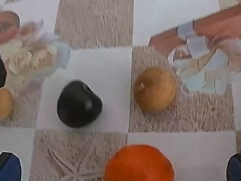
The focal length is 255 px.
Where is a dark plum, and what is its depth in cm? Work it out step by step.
Location: (79, 104)
Opposite edges: (61, 90), (92, 122)
Apparent size = sqrt((92 - 61)**2 + (122 - 90)**2) = 45 px
True size ~ 2.7 cm
Depth = focal length * true size / apparent size = 255 * 2.7 / 45 = 15.3 cm
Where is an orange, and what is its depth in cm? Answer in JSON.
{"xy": [138, 178], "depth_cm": 11.5}
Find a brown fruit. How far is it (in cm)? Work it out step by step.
Location: (155, 89)
Opposite edges: (155, 66), (155, 112)
Apparent size = 112 - 66 = 46 px
True size ~ 2.6 cm
Depth = focal length * true size / apparent size = 255 * 2.6 / 46 = 14.4 cm
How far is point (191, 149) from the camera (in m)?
0.143
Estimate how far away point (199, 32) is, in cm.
17.1
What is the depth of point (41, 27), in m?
0.205
